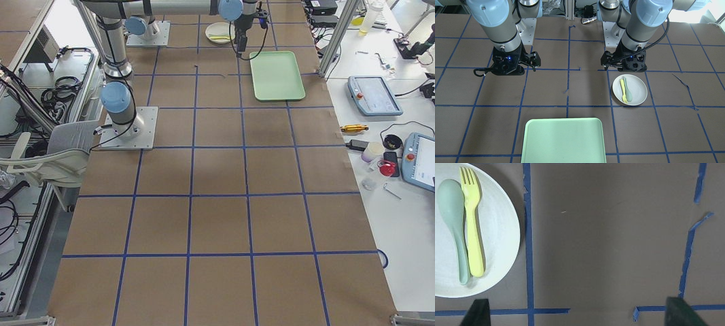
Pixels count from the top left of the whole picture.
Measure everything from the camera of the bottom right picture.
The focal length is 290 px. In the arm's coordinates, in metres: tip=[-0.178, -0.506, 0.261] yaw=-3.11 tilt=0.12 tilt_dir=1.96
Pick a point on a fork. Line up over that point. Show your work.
Fork: pixel (474, 227)
Spot straight below the gripper: (559, 202)
Error right in the image ≈ -0.121 m
Error up in the image ≈ -0.029 m
Image right, in the arm's axes = (cos(yaw), sin(yaw)) = (cos(-3.11), sin(-3.11)) = (-1.000, -0.032)
Image up, in the arm's axes = (-sin(yaw), cos(yaw)) = (0.032, -1.000)
Move = error right × image right + error up × image up = -0.121 × (-1.000, -0.032) + (-0.029) × (0.032, -1.000) = (0.120, 0.033) m
New position = tip + move = (-0.178, -0.506) + (0.120, 0.033) = (-0.058, -0.473) m
Length of the move = √(0.120² + 0.033²) = 0.124 m
Lined up already (within 0.02 m)? 0.124 ≥ 0.02, so no
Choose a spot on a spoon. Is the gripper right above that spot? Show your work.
Spoon: pixel (455, 227)
Spot straight below the gripper: (559, 202)
Error right in the image ≈ -0.147 m
Error up in the image ≈ -0.028 m
Image right, in the arm's axes = (cos(yaw), sin(yaw)) = (cos(-3.11), sin(-3.11)) = (-1.000, -0.032)
Image up, in the arm's axes = (-sin(yaw), cos(yaw)) = (0.032, -1.000)
Move = error right × image right + error up × image up = -0.147 × (-1.000, -0.032) + (-0.028) × (0.032, -1.000) = (0.146, 0.033) m
New position = tip + move = (-0.178, -0.506) + (0.146, 0.033) = (-0.032, -0.473) m
Length of the move = √(0.146² + 0.033²) = 0.150 m
Lined up (within 0.02 m)? 0.150 ≥ 0.02, so no
